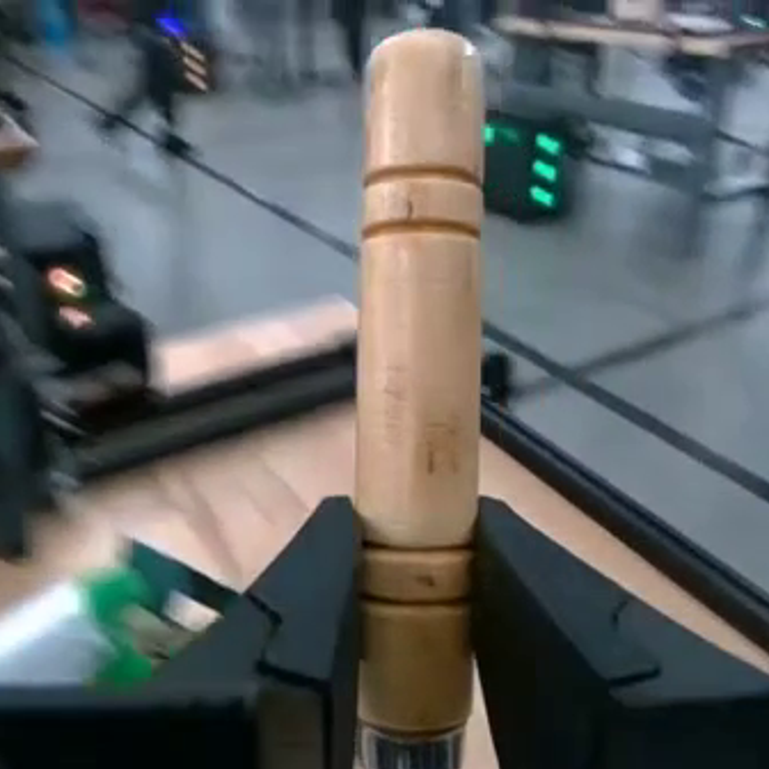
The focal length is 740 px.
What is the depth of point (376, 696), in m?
0.10
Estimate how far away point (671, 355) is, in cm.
246.5
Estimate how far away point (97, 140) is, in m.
4.88
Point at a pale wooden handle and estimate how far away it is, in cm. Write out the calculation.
Location: (422, 321)
Opposite edges: (357, 381), (476, 383)
Apparent size = √((476 − 357)² + (383 − 381)²) = 119 px
Actual size ≈ 1.6 cm
Distance from the camera = focal length × actual size ÷ apparent size = 740 × 1.6 ÷ 119 = 9.9 cm
